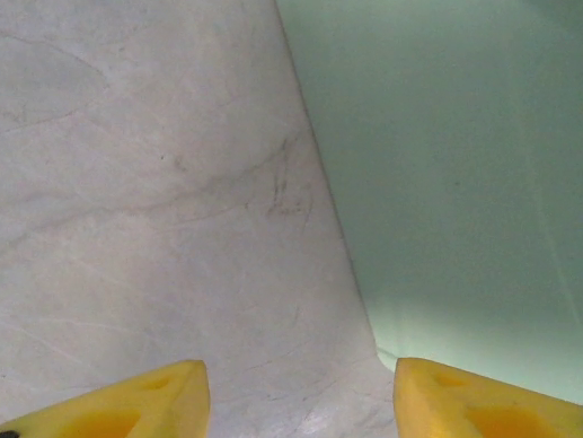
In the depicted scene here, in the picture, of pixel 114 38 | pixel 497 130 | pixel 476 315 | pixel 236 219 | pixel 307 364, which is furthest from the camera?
pixel 307 364

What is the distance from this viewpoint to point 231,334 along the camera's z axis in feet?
0.80

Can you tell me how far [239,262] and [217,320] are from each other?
0.03 meters

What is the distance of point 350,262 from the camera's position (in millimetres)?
281

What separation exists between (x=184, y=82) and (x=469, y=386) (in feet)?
0.66

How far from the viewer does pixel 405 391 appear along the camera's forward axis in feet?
0.28

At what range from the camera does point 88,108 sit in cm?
20.6

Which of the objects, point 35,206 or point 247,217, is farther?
point 247,217

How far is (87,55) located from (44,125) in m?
0.04

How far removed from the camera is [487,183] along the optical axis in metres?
0.16

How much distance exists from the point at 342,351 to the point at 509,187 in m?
0.17

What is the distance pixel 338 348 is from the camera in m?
0.28

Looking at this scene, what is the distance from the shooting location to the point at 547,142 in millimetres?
129

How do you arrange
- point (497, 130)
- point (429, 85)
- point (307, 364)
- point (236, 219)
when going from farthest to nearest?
point (307, 364) > point (236, 219) > point (429, 85) > point (497, 130)

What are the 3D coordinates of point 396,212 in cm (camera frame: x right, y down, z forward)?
(5.1, -0.3, 21.5)

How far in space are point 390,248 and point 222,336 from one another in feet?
0.33

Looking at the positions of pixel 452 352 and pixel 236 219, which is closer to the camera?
pixel 452 352

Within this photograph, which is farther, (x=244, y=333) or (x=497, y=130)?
(x=244, y=333)

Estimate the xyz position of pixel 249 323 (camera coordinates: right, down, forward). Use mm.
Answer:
(-23, 58, 248)

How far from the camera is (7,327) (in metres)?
0.19

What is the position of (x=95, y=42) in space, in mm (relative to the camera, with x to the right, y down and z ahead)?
(-92, -83, 207)

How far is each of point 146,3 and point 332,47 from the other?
0.311 ft

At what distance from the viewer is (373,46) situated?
0.18 metres
